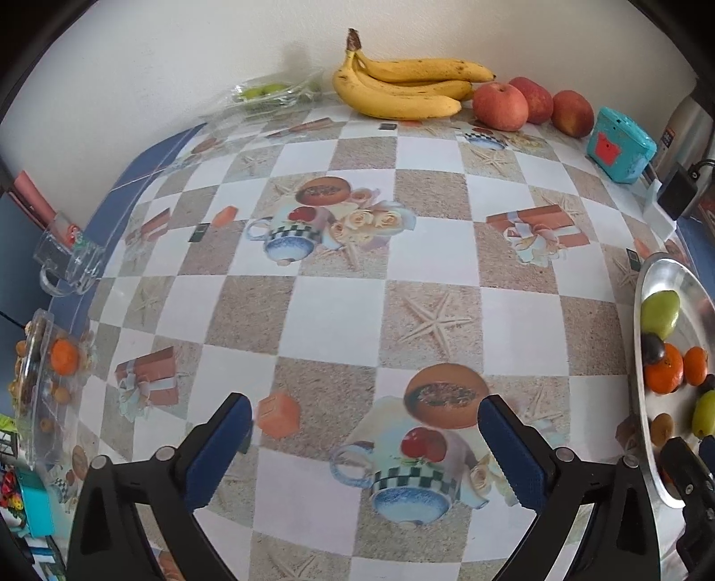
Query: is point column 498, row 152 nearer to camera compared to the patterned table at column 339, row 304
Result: no
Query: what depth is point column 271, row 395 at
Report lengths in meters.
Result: The depth is 0.164m.
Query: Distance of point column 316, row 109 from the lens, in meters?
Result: The camera is 0.323m from point column 316, row 109.
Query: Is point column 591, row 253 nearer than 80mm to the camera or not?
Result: no
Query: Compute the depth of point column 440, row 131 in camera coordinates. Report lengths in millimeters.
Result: I'd estimate 256mm.
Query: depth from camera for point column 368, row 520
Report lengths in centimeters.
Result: Roughly 12.6cm.
